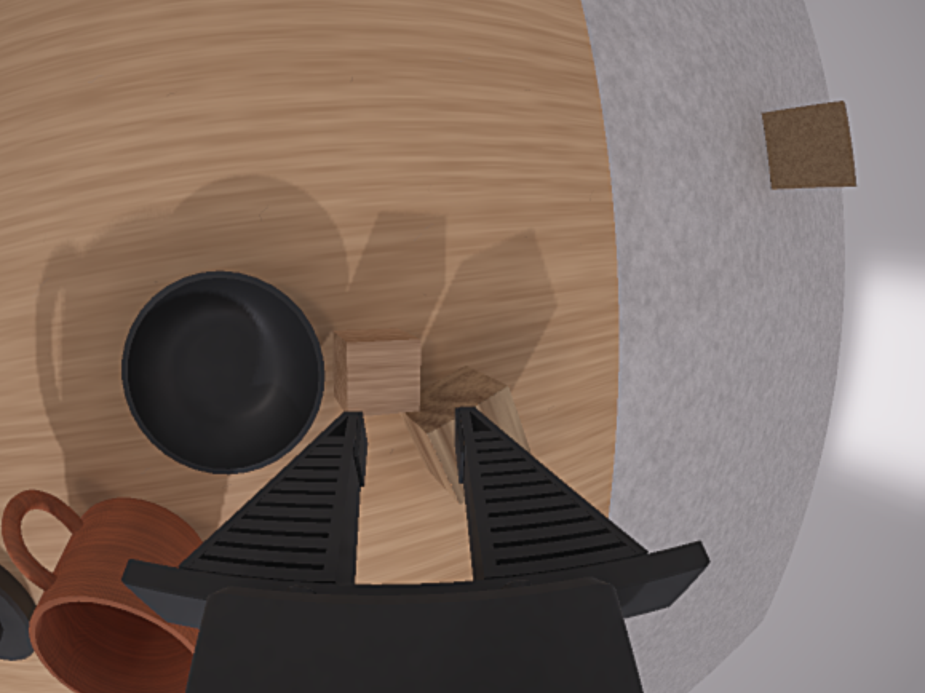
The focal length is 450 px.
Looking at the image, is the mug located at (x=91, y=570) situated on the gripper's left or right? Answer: Left.
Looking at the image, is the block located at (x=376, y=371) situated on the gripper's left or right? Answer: Left.
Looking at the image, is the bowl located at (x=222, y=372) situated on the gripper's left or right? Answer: Left.
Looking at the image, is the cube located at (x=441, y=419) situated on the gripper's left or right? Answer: Right.
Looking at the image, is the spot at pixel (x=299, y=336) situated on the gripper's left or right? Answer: Left.
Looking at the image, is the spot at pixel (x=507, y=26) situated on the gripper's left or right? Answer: Right.
